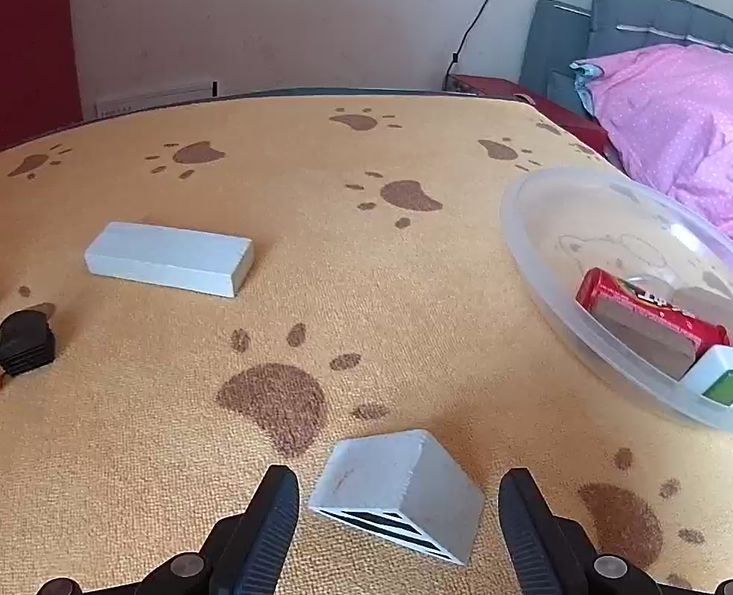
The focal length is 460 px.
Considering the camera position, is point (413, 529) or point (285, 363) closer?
point (413, 529)

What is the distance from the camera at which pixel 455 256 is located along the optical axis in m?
0.262

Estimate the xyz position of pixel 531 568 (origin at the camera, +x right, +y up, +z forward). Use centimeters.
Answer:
(3.3, -5.4, 7.8)

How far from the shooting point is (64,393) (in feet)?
0.551

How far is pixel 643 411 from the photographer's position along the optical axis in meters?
0.190

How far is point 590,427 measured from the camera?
182 mm

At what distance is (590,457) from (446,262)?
131mm

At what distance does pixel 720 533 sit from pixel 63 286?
1.155ft

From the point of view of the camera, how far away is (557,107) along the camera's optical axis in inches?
52.43

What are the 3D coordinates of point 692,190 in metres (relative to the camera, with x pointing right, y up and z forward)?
(0.838, 0.310, 0.968)

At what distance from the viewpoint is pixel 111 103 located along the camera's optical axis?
4.152 ft

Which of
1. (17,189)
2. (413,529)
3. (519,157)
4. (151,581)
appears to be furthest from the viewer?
(519,157)

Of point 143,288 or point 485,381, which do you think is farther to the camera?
point 143,288

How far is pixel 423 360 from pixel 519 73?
1750 millimetres

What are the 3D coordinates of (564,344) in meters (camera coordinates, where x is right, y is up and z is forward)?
(0.100, -0.022, 0.218)

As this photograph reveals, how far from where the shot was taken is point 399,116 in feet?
1.406

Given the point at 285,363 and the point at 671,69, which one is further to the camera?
the point at 671,69

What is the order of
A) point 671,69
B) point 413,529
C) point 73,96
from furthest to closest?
point 671,69
point 73,96
point 413,529

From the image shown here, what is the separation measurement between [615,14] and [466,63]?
593mm

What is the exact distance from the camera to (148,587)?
2.44 inches

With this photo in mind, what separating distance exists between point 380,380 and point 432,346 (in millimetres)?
32

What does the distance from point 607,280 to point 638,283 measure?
0.077m

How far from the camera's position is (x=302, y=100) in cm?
44.0
